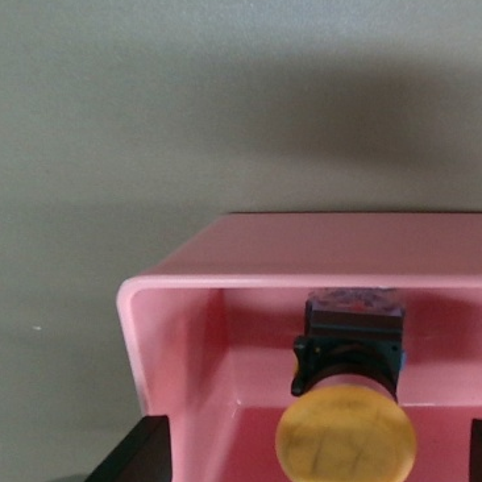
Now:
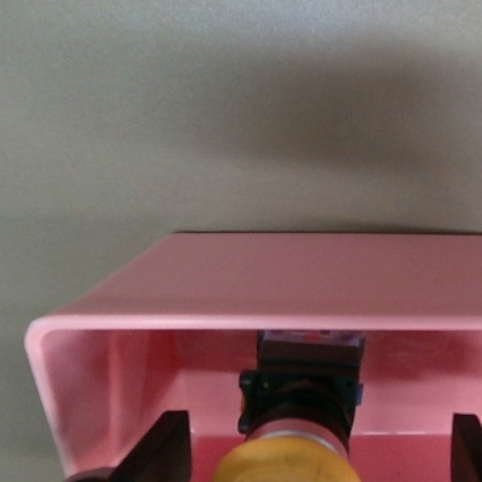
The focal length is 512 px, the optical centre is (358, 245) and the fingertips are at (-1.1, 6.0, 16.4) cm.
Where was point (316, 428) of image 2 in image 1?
[369, 381]
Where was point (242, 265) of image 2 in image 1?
[292, 238]
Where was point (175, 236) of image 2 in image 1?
[227, 216]
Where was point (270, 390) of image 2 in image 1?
[322, 353]
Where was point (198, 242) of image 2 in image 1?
[248, 220]
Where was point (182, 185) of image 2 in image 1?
[229, 170]
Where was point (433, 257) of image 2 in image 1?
[466, 231]
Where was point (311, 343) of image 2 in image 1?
[356, 312]
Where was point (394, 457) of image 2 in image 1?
[432, 426]
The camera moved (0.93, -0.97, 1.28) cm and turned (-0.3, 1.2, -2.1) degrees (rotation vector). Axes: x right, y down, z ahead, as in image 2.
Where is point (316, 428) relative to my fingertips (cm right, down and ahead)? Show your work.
Same point in image 1: (369, 381)
Lens distortion: small
Corrected for the turn = (369, 381) rotated by (0.3, -1.2, 2.1) degrees = (353, 378)
Parallax in y = 378 - 428 = -50 px
Pixels from centre = 378 - 245 = 133 px
Depth = (focal length * move down - pixels from centre * move ahead) / parallax = (512 * (-0.97) - 133 * 1.28) / (-50) = (-496.64 - 170.24) / (-50) = -666.88 / (-50) = 13.3 cm
Right of the camera = (x - centre x) * depth / focal length = (316 - 358) * 13.3 / 512 = -1.1 cm
Down from the camera = (y - centre y) * depth / focal length = (428 - 245) * 13.3 / 512 = 4.8 cm
Offset = (right, down, depth) - fingertips = (-1.1, 4.8, 13.3) - (-1.1, 6.0, 16.4) = (0.0, -1.2, -3.1) cm
Between the fingers? maybe
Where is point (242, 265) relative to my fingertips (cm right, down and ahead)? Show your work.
Same point in image 1: (292, 238)
Lens distortion: small
Corrected for the turn = (292, 238) rotated by (0.3, -1.2, 2.1) degrees = (281, 233)
Parallax in x = 281 - 242 = 39 px
Pixels from centre = 281 - 358 = -77 px
Depth = (focal length * move right - pixels from centre * move ahead) / parallax = (512 * 0.93 - (-77) * 1.28) / 39 = (476.16 - (-98.56)) / 39 = 574.72 / 39 = 14.7 cm
Right of the camera = (x - centre x) * depth / focal length = (242 - 358) * 14.7 / 512 = -3.3 cm
Down from the camera = (y - centre y) * depth / focal length = (265 - 245) * 14.7 / 512 = 0.6 cm
Offset = (right, down, depth) - fingertips = (-3.3, 0.6, 14.7) - (-1.1, 6.0, 16.4) = (-2.2, -5.4, -1.7) cm
Between the fingers? no
